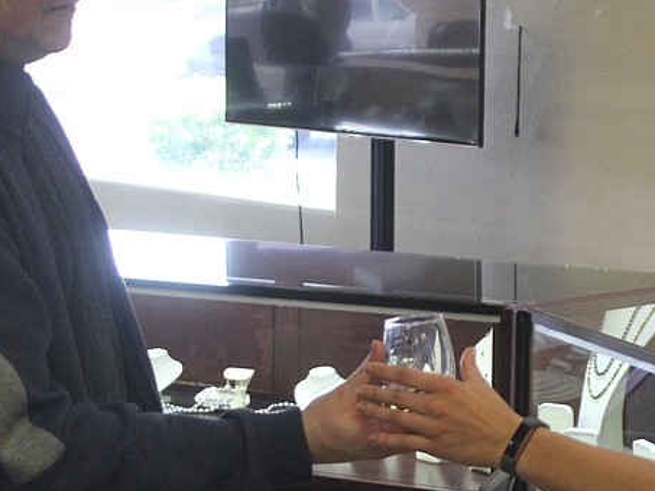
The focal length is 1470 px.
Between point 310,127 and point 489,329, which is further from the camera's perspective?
point 310,127

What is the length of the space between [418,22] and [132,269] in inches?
87.1

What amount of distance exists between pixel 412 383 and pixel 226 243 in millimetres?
2201

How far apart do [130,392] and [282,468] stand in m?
0.28

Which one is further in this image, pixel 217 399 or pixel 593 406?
pixel 217 399

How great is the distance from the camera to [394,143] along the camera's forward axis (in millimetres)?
5593

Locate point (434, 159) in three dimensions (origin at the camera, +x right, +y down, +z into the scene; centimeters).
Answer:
(43, -35, 592)

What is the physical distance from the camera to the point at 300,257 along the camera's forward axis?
11.4 ft

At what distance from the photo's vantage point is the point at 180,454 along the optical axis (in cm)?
156

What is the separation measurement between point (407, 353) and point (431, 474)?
1513 mm

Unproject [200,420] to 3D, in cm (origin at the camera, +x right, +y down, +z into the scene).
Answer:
(-13, 19, 159)

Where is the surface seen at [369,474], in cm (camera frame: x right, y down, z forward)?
(9, 50, 324)

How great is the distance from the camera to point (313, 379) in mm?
3124

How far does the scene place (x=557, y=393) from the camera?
278 cm

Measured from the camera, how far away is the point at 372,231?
5492mm

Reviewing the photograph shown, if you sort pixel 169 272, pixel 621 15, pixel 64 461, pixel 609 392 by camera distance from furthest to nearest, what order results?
1. pixel 621 15
2. pixel 169 272
3. pixel 609 392
4. pixel 64 461

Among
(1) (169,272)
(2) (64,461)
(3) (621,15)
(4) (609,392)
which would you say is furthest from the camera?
(3) (621,15)

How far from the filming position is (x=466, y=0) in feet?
16.5

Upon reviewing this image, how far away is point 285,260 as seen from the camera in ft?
11.2

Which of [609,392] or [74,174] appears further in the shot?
[609,392]

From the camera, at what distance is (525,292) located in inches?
115

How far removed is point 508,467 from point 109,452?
43cm

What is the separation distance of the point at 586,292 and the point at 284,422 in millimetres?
1418
